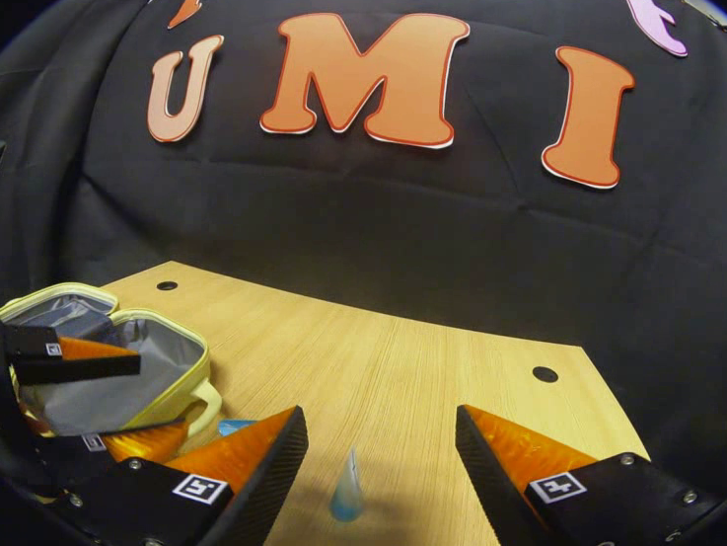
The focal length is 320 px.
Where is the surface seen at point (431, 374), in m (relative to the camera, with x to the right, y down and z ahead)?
(0.107, 0.185, 0.478)

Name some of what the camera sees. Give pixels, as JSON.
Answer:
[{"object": "tube", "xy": [347, 493]}]

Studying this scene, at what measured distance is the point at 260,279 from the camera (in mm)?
706

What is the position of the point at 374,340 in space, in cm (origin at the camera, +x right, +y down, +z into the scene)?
(1.9, 13.7, 56.1)

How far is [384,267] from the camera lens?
23.97 inches

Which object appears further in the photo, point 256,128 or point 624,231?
point 256,128

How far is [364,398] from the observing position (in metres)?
0.41

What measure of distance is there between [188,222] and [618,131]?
94.3cm

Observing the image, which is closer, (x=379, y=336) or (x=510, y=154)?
(x=510, y=154)

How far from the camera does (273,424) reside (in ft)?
0.42

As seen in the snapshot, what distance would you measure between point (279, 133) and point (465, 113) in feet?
1.11

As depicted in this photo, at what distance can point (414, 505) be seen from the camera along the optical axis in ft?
0.80

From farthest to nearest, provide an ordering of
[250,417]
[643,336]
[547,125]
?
1. [643,336]
2. [547,125]
3. [250,417]

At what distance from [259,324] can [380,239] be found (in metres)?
0.29

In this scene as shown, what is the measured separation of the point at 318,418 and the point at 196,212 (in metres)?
0.59

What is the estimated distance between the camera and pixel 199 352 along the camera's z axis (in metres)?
0.38

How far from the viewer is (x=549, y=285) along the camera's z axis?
0.53 meters

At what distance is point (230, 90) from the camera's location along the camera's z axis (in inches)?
20.73
